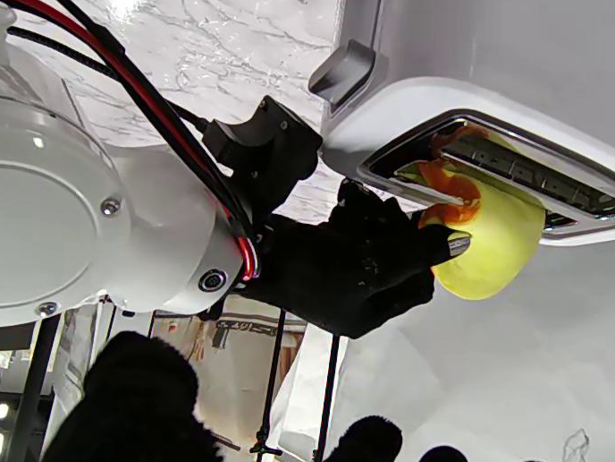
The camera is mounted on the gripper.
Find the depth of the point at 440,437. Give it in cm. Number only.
87.9

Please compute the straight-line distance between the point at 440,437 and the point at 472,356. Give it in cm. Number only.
16.6

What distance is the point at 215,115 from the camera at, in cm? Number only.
66.4

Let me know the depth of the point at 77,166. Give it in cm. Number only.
16.8

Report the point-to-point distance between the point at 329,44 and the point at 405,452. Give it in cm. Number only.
77.7

